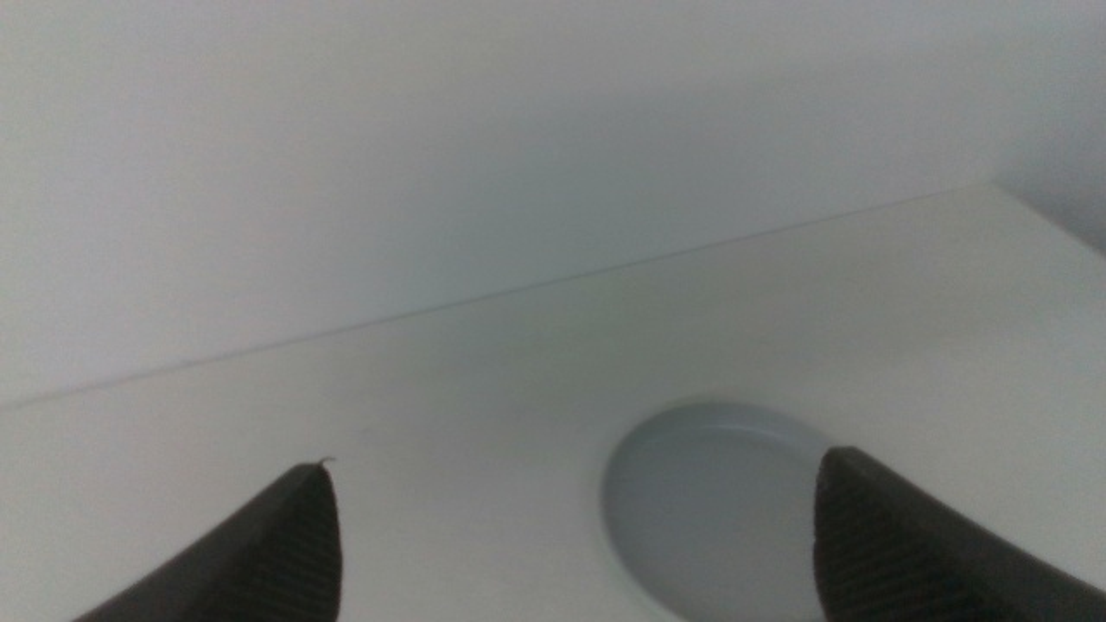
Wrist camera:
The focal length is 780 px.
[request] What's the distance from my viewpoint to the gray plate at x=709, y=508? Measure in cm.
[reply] 52.2 cm
